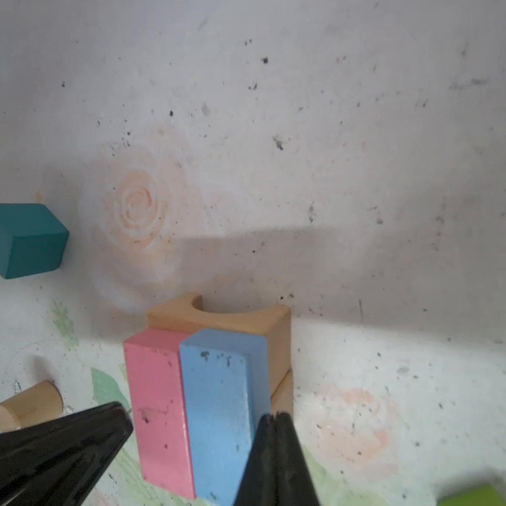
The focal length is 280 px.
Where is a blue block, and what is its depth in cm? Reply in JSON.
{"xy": [225, 359], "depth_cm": 9.4}
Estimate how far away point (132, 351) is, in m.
0.11
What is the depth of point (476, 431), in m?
0.11
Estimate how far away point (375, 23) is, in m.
0.10
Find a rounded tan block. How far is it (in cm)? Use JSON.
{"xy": [34, 406], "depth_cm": 20.6}
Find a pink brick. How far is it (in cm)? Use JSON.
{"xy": [152, 348], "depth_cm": 10.6}
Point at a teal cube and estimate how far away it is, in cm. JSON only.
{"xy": [22, 238], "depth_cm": 15.9}
